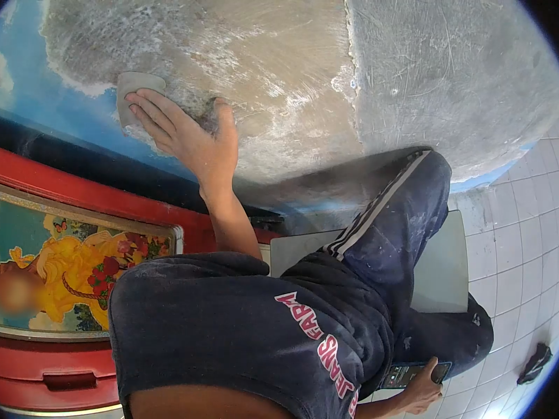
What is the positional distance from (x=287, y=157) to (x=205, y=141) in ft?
0.753

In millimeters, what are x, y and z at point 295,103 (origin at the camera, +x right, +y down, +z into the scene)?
(24, -147, 272)

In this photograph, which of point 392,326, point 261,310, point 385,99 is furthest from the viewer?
point 392,326

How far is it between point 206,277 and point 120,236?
0.226 metres

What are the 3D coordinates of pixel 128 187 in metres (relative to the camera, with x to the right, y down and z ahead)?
(-0.382, -0.057, 0.449)

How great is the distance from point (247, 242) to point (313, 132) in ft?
0.707

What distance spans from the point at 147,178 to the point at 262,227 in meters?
0.474

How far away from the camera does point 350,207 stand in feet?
2.942

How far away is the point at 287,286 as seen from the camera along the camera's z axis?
11.51 inches

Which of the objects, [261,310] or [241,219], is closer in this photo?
[261,310]

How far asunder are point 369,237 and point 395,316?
180mm

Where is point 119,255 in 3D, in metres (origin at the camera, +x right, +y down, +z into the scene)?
(-0.281, 0.083, 0.297)

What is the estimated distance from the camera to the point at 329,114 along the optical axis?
30.3 centimetres

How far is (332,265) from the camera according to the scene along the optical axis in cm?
41.0

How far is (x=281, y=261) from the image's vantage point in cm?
65.1

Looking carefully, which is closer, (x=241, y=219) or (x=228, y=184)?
(x=228, y=184)

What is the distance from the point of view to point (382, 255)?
0.378 m

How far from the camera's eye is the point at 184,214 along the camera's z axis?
43.6 centimetres

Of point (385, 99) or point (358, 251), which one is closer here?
point (385, 99)

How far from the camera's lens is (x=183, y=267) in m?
0.205

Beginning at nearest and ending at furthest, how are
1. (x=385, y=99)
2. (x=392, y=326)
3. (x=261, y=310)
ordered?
1. (x=261, y=310)
2. (x=385, y=99)
3. (x=392, y=326)

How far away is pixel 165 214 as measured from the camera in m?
0.395

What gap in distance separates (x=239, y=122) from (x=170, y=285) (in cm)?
24.9
